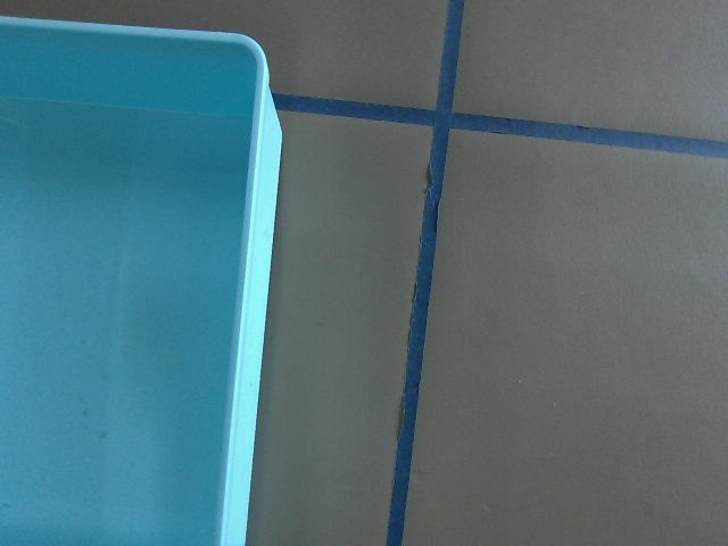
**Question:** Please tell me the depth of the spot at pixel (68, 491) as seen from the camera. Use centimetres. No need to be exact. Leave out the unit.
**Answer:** 34

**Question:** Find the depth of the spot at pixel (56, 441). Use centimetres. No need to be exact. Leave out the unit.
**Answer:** 34

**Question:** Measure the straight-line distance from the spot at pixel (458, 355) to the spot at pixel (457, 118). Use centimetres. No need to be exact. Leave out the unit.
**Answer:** 15

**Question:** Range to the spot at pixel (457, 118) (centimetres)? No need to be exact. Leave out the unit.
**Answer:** 34

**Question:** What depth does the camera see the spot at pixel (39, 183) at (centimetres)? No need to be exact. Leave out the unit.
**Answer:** 34

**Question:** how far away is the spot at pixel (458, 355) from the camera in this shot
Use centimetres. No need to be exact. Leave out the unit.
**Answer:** 34

